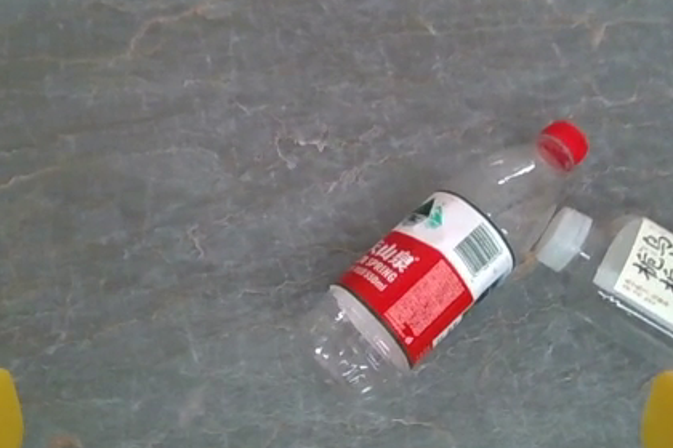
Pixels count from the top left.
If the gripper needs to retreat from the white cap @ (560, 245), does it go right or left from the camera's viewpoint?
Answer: left
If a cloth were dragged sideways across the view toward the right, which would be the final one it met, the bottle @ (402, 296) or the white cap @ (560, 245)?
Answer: the white cap
